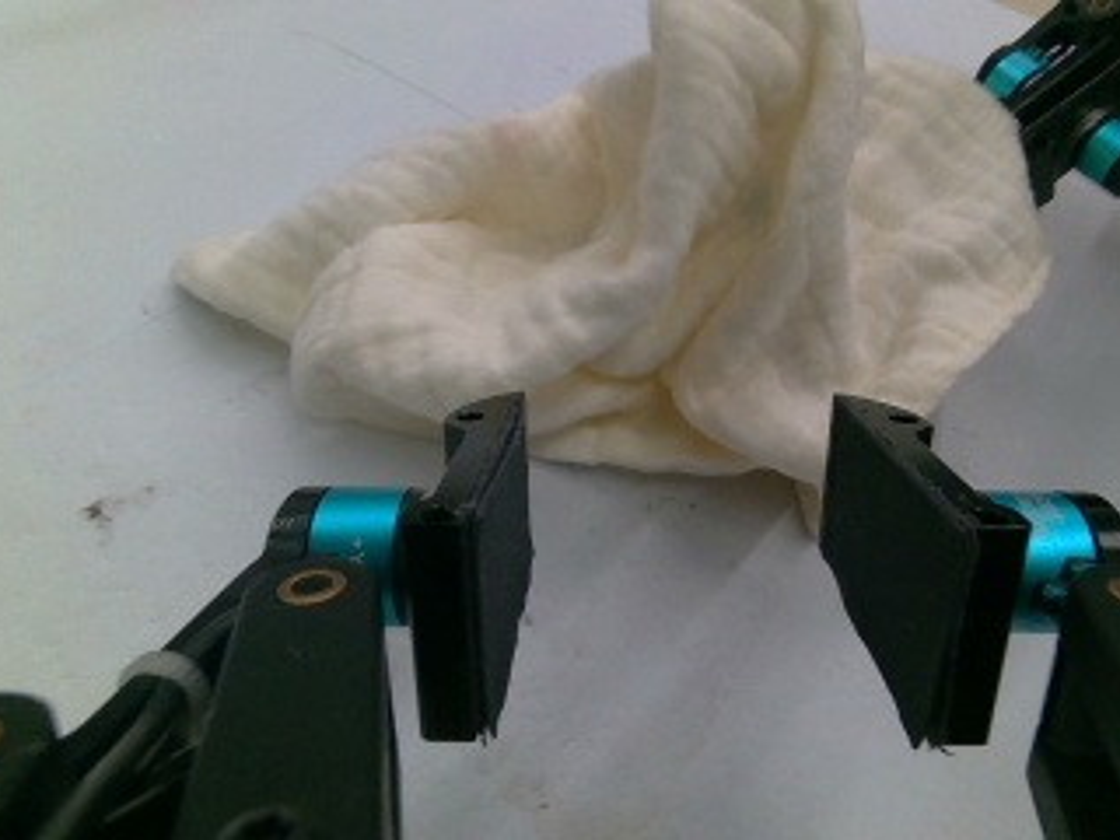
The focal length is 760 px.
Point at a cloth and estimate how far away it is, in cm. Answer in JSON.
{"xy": [694, 250], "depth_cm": 15.7}
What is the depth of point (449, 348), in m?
0.155
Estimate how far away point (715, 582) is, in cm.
16.5
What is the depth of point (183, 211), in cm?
21.3
